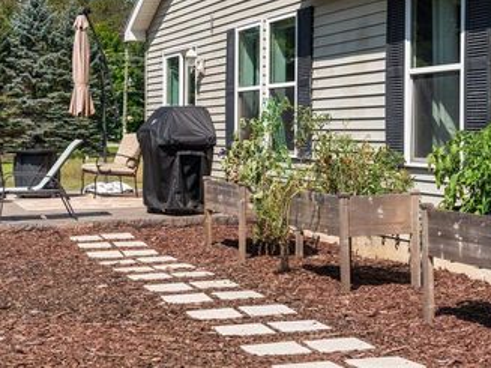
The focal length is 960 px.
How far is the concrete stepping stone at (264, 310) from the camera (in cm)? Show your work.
Edges: (243, 312), (292, 308)
True size: about 29.7 cm
Size in pixels = sqrt((292 - 243)^2 + (312 - 308)^2) = 49 px
Distance = focal length * true size / size in pixels = 960 * 29.7 / 49 = 581.9 cm
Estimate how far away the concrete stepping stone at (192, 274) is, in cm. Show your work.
Edges: (173, 275), (214, 273)
True size: about 30.5 cm
Size in pixels = sqrt((214 - 173)^2 + (275 - 273)^2) = 41 px
Distance = focal length * true size / size in pixels = 960 * 30.5 / 41 = 714.1 cm
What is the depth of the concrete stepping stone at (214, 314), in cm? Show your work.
Edges: (189, 316), (240, 313)
True size: about 30.3 cm
Size in pixels = sqrt((240 - 189)^2 + (316 - 313)^2) = 51 px
Distance = focal length * true size / size in pixels = 960 * 30.3 / 51 = 570.4 cm
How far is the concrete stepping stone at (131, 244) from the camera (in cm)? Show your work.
Edges: (113, 244), (145, 243)
True size: about 29.6 cm
Size in pixels = sqrt((145 - 113)^2 + (244 - 243)^2) = 32 px
Distance = focal length * true size / size in pixels = 960 * 29.6 / 32 = 888.0 cm
